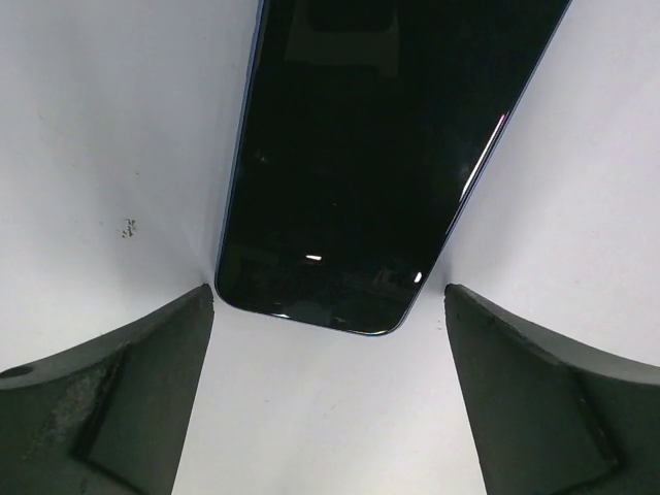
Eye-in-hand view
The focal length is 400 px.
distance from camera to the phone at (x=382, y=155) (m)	0.119
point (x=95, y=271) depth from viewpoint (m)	0.145
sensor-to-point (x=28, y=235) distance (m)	0.137
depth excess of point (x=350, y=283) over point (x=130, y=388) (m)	0.054
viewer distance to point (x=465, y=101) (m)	0.111
